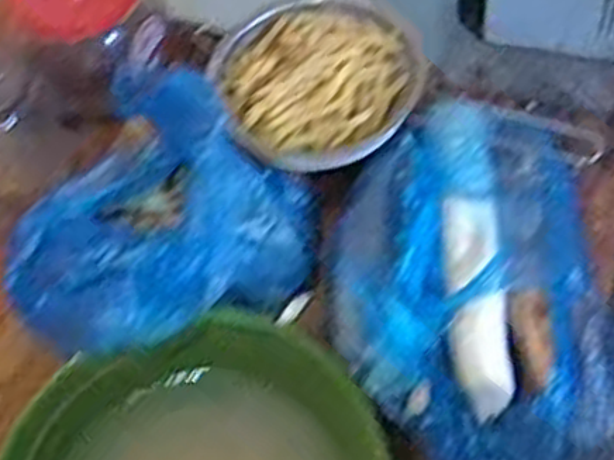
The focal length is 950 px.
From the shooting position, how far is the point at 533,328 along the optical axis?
2.190 feet

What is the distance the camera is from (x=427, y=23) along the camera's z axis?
6.484 ft

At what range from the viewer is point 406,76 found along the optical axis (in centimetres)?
74.7

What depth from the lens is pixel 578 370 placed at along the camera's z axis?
2.222 feet

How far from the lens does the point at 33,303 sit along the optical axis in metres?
0.680

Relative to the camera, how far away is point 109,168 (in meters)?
0.760

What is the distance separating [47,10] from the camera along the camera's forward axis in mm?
771

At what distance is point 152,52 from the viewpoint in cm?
79.7

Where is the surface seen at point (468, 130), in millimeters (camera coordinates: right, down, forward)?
(124, -78, 717)

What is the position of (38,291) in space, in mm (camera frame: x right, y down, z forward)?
(-187, 40, 680)

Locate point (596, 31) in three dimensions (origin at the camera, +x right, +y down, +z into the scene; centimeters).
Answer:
(57.9, -39.8, 183.8)

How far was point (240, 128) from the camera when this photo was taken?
720 mm
